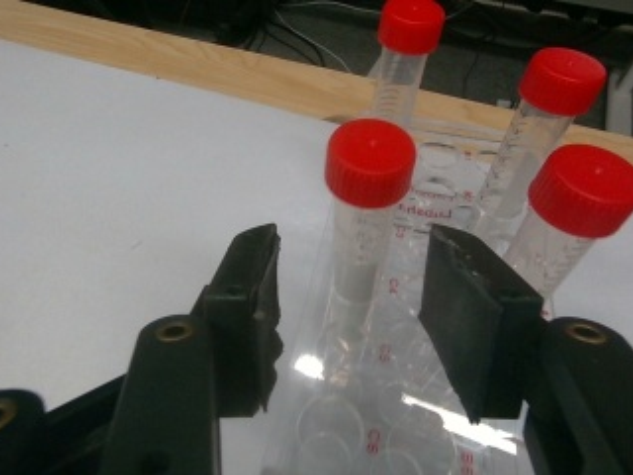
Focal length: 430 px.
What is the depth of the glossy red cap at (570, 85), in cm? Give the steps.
True span: about 2.0 cm
Edge pixels: (529, 64), (594, 97)
Span in the image = sqrt((594 - 529)^2 + (97 - 64)^2) = 73 px
Depth = focal length * true span / span in the image = 430 * 2.0 / 73 = 11.8 cm
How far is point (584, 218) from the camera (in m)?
0.092
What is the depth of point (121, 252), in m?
0.236
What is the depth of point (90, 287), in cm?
22.2
